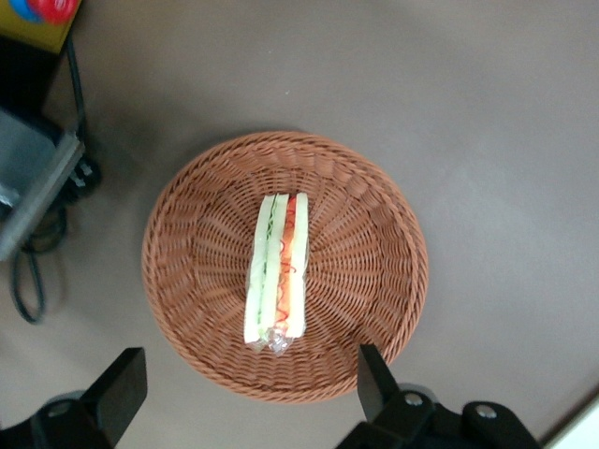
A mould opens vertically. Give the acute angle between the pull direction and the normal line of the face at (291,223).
50°
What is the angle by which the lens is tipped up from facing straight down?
13°
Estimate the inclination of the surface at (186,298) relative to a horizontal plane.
62°
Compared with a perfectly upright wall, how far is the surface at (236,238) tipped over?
86°
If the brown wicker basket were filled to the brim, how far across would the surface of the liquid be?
274 millimeters
